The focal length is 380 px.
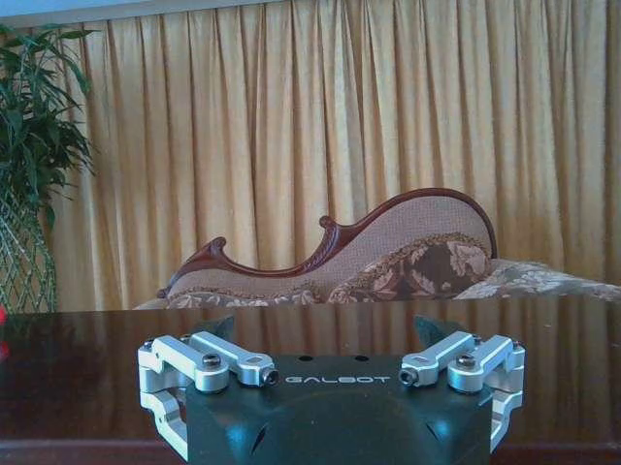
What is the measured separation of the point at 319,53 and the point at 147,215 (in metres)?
1.540

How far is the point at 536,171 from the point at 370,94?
1.141 meters

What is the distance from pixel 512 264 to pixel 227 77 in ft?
6.554

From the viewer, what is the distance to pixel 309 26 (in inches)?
94.14

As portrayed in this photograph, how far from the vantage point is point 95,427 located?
0.336m

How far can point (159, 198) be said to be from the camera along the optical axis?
2.521 metres

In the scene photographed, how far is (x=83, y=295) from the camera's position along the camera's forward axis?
2.582 meters

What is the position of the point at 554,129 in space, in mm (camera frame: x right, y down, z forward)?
(1496, -640, 2275)

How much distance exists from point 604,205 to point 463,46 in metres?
1.312

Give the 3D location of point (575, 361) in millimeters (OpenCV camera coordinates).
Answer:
(294, 139, 411)

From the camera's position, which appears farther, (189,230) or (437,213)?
(189,230)

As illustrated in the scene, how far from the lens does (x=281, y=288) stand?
181.8 cm

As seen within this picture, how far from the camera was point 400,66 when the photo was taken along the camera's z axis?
2382mm

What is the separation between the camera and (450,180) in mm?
2386

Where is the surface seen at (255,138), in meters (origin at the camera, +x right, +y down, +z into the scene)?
(-0.330, -0.628, 2.451)

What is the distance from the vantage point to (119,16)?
2.448 m

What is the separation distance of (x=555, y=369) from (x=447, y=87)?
2.319m

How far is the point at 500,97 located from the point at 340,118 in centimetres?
99.6

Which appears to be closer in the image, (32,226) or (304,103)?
(32,226)

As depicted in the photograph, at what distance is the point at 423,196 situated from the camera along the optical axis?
184.3cm
